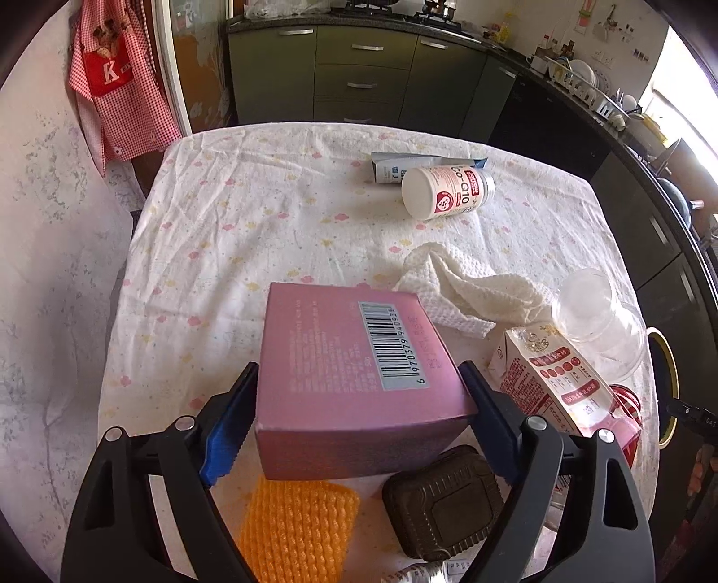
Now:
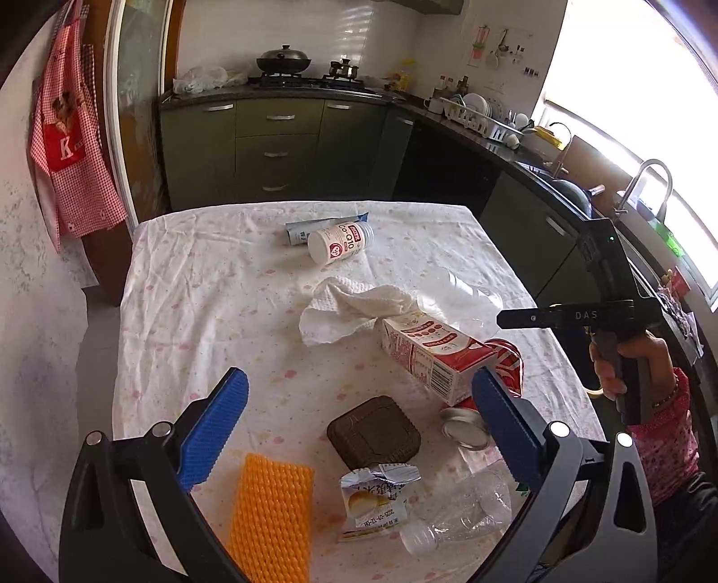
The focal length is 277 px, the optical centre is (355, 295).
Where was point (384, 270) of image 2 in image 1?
[501, 244]
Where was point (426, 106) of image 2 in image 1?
[529, 63]
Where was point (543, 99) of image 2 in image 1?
[651, 87]
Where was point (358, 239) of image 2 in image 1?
[476, 192]
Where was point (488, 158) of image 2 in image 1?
[598, 132]
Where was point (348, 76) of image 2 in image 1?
[444, 17]
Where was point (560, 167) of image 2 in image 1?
[664, 166]
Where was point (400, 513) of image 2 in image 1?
out of view
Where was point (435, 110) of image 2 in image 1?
[538, 69]
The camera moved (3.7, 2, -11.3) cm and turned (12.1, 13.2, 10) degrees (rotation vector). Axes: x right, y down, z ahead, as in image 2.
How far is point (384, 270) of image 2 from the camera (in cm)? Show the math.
In image 1: (501, 244)
Lens distortion: too large to triangulate
Estimated depth ~ 38.6 cm
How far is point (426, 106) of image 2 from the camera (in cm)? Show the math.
In image 1: (529, 63)
Lens distortion: too large to triangulate
Estimated depth ~ 139.8 cm
